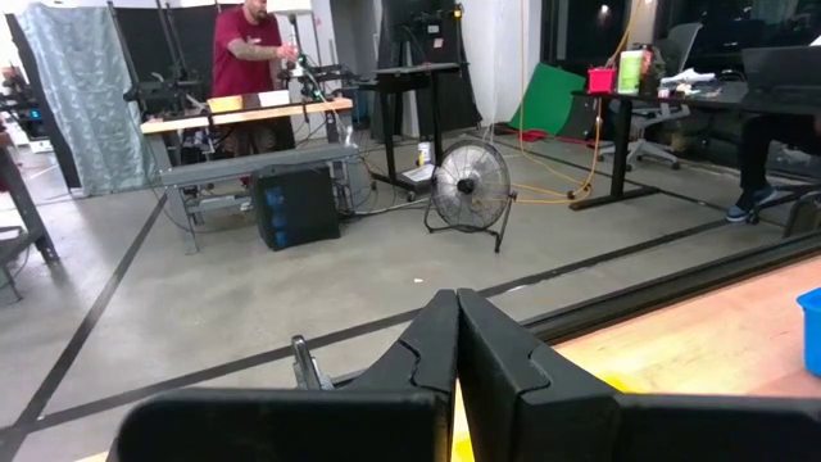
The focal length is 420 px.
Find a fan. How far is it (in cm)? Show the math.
Location: (471, 193)
Edges: (460, 230), (487, 143)
Size in pixels = √((487 − 460)² + (230 − 143)²) = 91 px
Real size ≈ 51.4 cm
Depth = focal length × real size ÷ size in pixels = 420 × 51.4 ÷ 91 = 237.2 cm
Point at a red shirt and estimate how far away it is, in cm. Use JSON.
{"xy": [240, 76], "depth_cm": 255.5}
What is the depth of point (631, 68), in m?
2.22
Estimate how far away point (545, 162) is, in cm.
380.9
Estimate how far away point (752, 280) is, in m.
0.41
